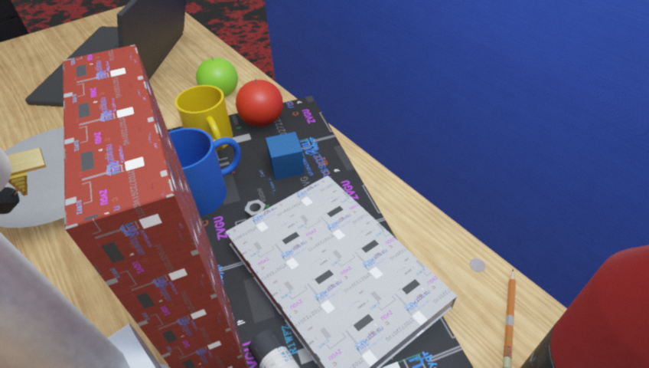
> Nearer to camera: the pencil at (510, 322), or the box at (141, 212)?
the box
> How far back from the coin at (477, 265) is the mug at (207, 117) along the optical axis? Measure in mm.
113 mm
> Estimate, in the real 3D scene, the distance from the coin at (477, 265) to the pencil at (510, 322). Measure in mm.
80 mm
